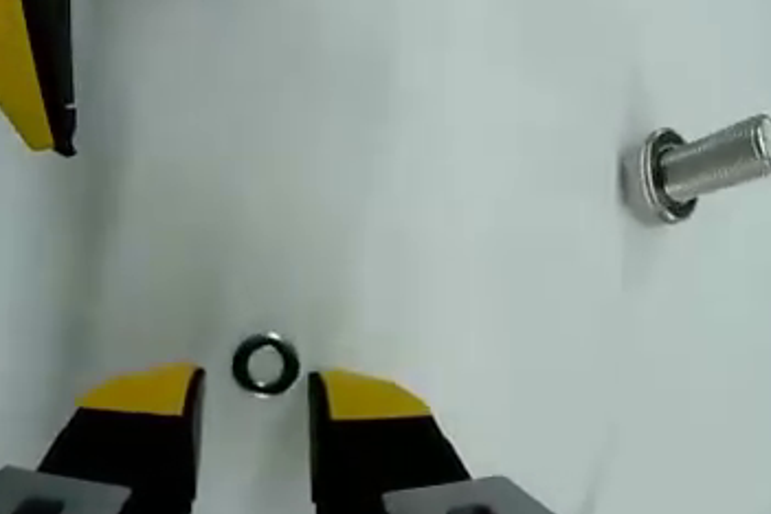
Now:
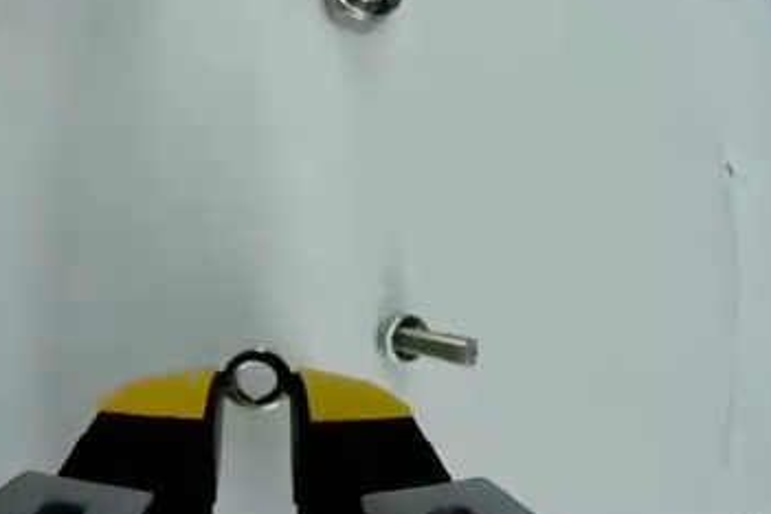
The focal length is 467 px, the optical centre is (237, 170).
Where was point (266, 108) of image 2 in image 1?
[547, 324]
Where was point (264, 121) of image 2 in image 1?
[541, 341]
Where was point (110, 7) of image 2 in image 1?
[380, 122]
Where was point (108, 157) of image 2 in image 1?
[350, 365]
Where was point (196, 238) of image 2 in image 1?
hidden
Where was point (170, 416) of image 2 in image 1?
on the gripper
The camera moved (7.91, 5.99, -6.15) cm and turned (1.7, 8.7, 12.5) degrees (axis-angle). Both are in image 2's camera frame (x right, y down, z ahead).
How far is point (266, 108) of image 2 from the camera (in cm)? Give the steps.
Same point in image 1: (547, 324)
Lens distortion: too large to triangulate
Depth by eye ≈ 19.8 cm
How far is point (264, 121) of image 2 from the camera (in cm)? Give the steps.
Same point in image 1: (541, 341)
Lens distortion: too large to triangulate
Depth by eye ≈ 19.7 cm
